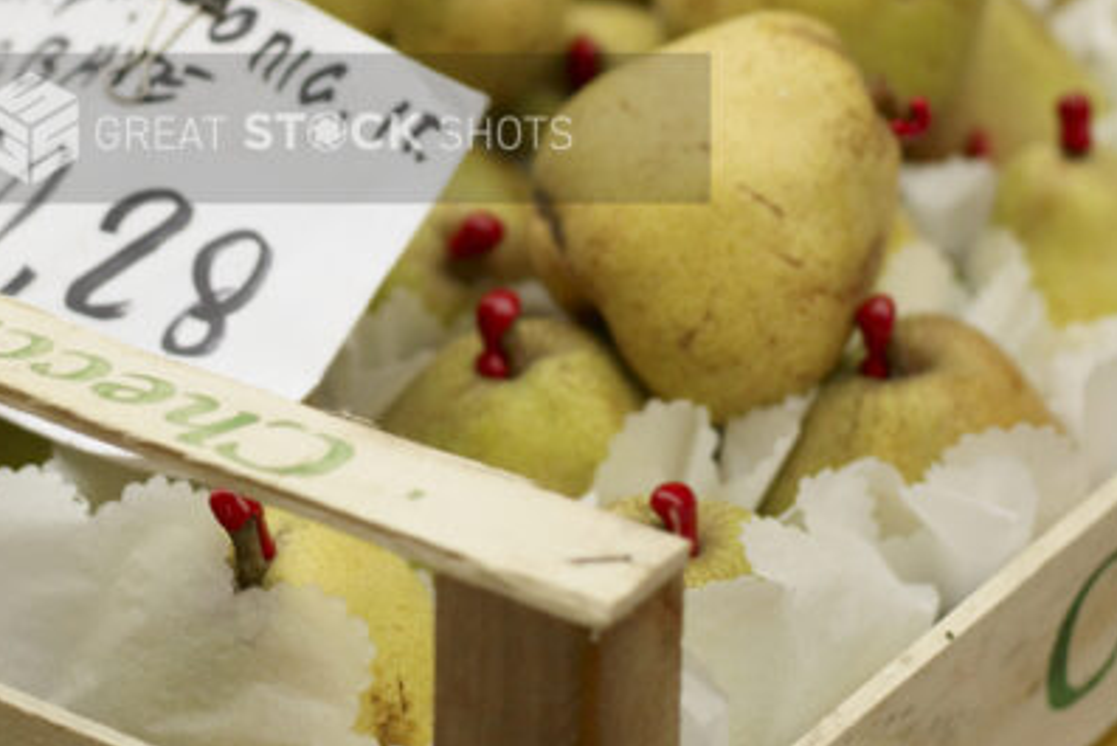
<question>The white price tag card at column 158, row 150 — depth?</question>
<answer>101.0 cm</answer>
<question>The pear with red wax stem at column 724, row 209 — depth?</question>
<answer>101.9 cm</answer>
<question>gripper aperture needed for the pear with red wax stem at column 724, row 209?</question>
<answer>8.0 cm</answer>
